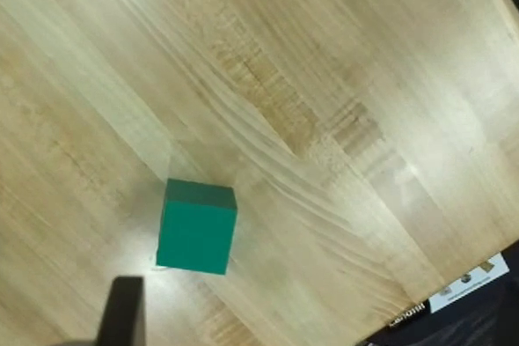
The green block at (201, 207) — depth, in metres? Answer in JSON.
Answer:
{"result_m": 0.387}
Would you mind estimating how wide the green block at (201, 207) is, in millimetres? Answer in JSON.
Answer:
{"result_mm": 44}
